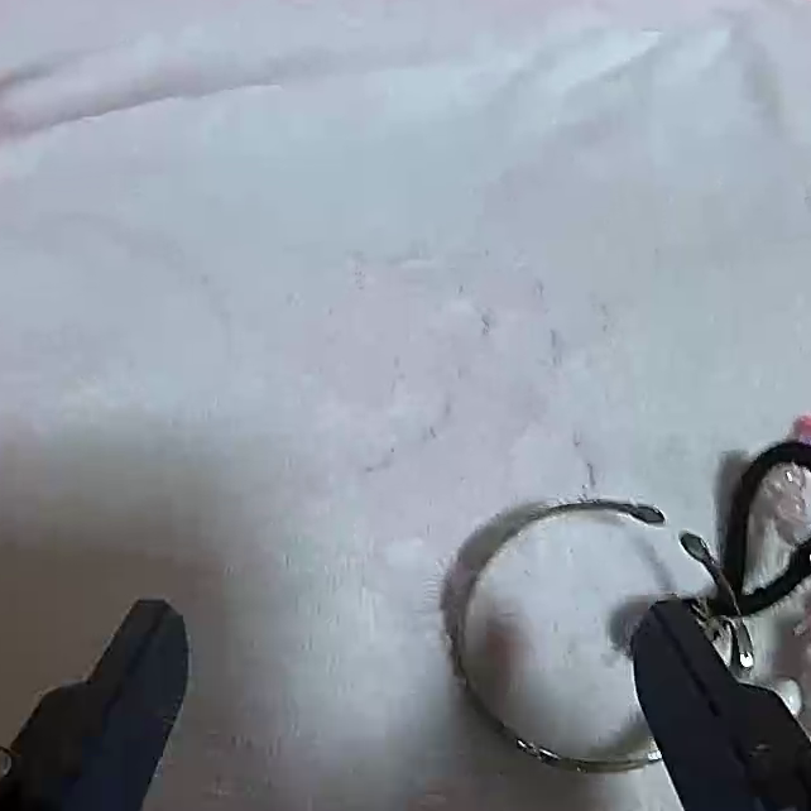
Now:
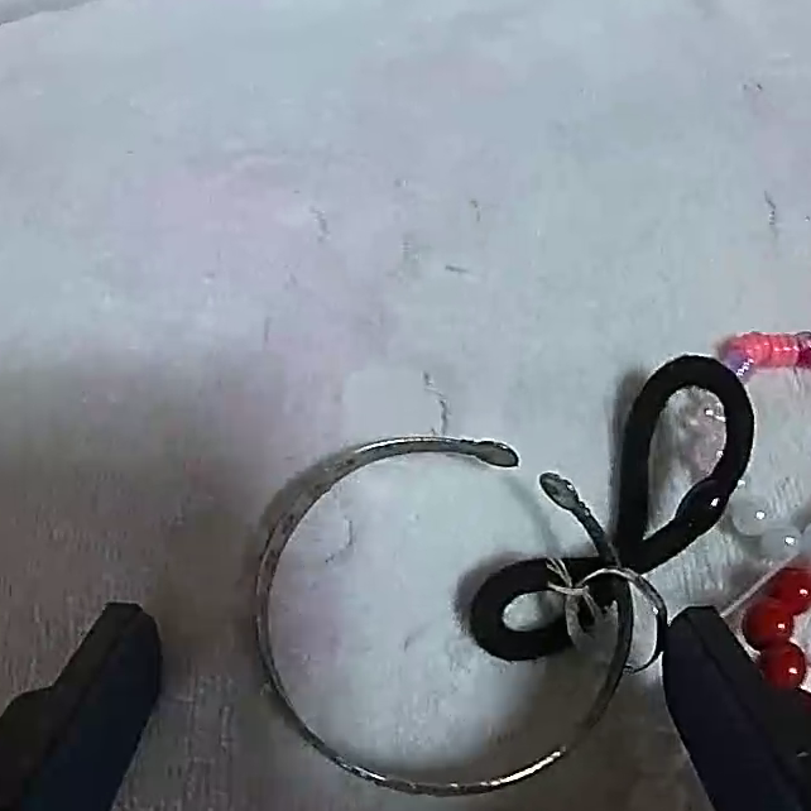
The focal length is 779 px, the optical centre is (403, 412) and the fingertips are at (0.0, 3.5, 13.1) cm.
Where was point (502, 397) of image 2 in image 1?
[634, 466]
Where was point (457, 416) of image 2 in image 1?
[602, 479]
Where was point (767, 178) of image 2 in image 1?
out of view
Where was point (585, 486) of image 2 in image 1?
[701, 537]
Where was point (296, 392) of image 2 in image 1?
[472, 457]
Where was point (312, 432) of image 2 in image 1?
[487, 489]
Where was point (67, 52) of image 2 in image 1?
[210, 140]
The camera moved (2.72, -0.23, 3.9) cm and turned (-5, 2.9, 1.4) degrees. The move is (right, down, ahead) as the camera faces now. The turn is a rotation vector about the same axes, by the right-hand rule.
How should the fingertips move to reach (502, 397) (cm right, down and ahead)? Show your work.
In image 1: (634, 466)
Lens distortion: too large to triangulate
Estimated depth ≈ 14.9 cm
Right of the camera = (x - centre x) × depth / focal length = (502 - 403) × 14.9 / 779 = 1.9 cm
Down from the camera = (y - centre y) × depth / focal length = (397 - 412) × 14.9 / 779 = -0.3 cm
Offset = (right, down, depth) - fingertips = (1.9, -0.3, 14.9) - (0.0, 3.5, 13.1) = (1.9, -3.8, 1.8) cm
Between the fingers? no
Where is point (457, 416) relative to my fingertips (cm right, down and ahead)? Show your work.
In image 1: (602, 479)
Lens distortion: small
With the camera's turn undone = (602, 479) rotated by (5, -2.9, -1.4) degrees = (561, 406)
Disparity in x = 561 - 457 = 104 px
Pixels from centre = 561 - 403 = 158 px
Depth = (focal length × move right - pixels from centre × move ahead) / disparity = (779 × 2.72 - 158 × 3.9) / 104 = (2118.88 - 616.2) / 104 = 1502.68 / 104 = 14.4 cm
Right of the camera = (x - centre x) × depth / focal length = (457 - 403) × 14.4 / 779 = 1.0 cm
Down from the camera = (y - centre y) × depth / focal length = (416 - 412) × 14.4 / 779 = 0.1 cm
Offset = (right, down, depth) - fingertips = (1.0, 0.1, 14.4) - (0.0, 3.5, 13.1) = (1.0, -3.4, 1.3) cm
Between the fingers? no
